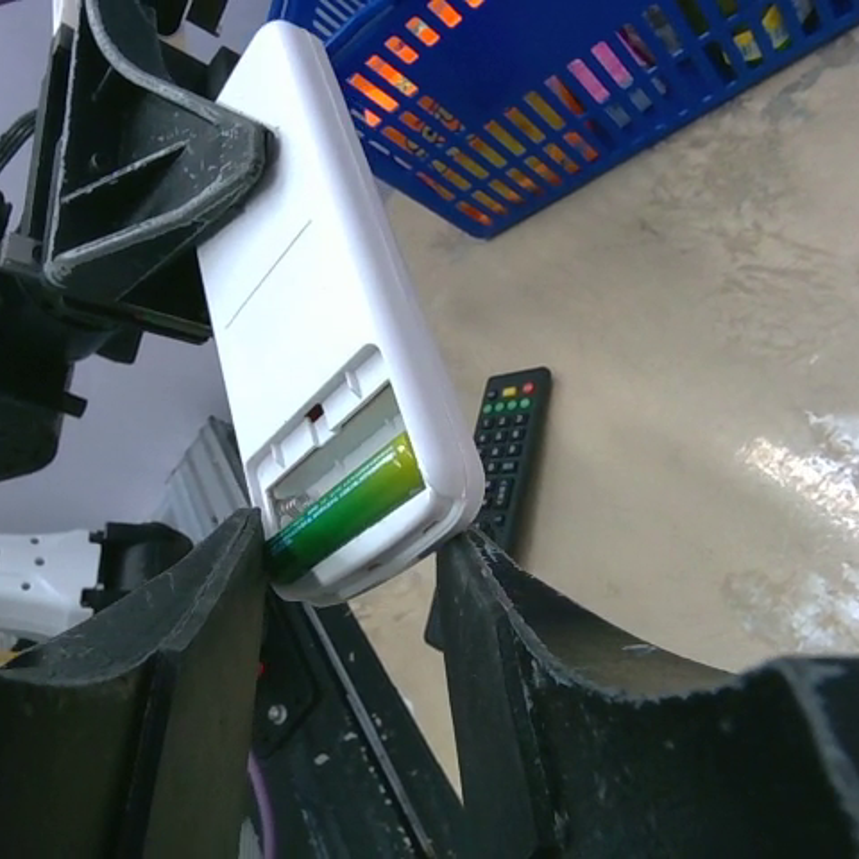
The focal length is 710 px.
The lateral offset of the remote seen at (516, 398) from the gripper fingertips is 9.9 centimetres to the right.
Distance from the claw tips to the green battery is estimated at 3.3 centimetres.
